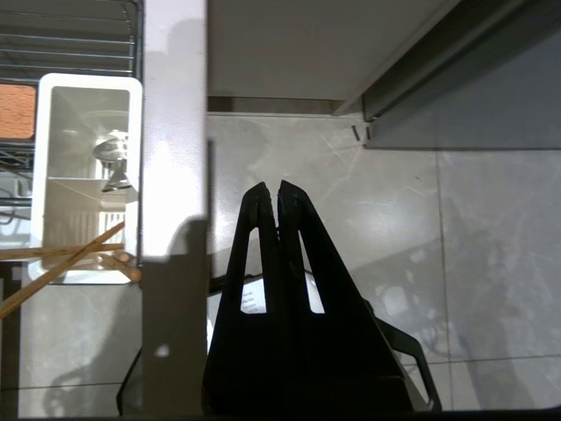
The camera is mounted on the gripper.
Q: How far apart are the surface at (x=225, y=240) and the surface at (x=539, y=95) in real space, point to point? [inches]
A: roughly 26.3 in
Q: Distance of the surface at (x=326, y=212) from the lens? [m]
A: roughly 0.972 m
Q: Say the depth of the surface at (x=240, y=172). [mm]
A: roughly 918 mm
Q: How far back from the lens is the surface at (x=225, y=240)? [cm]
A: roughly 91.9 cm
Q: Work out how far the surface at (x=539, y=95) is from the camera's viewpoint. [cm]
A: roughly 66.1 cm
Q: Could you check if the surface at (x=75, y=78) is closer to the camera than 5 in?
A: no
